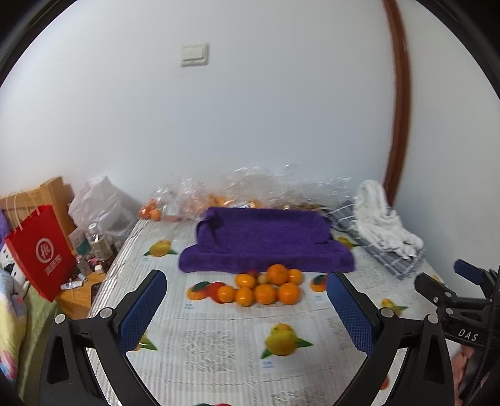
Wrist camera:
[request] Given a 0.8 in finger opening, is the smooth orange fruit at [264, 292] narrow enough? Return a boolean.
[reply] False
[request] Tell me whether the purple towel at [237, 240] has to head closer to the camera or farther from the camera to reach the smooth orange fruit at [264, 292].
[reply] Closer.
